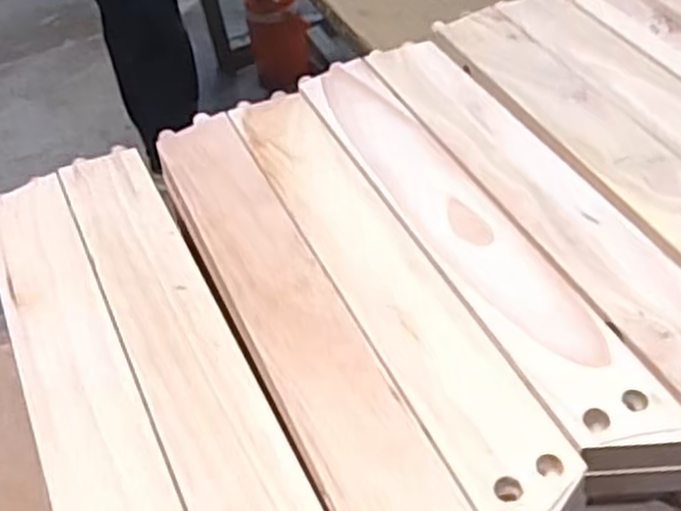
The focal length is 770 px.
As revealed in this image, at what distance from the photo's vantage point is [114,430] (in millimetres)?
306

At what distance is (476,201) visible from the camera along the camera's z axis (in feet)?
1.225

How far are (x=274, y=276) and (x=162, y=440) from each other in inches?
3.53

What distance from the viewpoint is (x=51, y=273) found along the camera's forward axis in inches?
14.51

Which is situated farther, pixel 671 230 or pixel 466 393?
pixel 671 230

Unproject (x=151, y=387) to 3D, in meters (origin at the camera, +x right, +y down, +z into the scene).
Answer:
(-0.078, 0.054, 0.319)

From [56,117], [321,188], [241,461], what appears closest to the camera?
[241,461]

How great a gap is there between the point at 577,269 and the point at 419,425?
4.07 inches

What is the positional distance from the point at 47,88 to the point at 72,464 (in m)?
2.205

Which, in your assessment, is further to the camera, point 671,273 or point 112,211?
point 112,211

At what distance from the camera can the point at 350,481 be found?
282mm

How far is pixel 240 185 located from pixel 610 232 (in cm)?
18.4

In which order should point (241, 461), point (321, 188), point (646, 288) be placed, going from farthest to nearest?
point (321, 188)
point (646, 288)
point (241, 461)

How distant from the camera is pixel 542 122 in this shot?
1.323 ft

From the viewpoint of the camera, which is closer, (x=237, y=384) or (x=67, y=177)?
(x=237, y=384)

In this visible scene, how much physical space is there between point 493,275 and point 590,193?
0.230 ft

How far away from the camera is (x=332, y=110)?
1.419 ft

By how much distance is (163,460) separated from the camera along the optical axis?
11.64 inches

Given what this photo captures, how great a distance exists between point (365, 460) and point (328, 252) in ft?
0.352

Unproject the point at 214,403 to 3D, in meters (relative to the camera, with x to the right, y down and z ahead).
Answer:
(-0.051, 0.059, 0.311)

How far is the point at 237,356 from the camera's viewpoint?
0.326 meters

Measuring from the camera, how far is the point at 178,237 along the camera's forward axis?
0.378 meters

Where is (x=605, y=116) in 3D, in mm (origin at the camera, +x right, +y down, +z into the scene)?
(140, -73, 400)
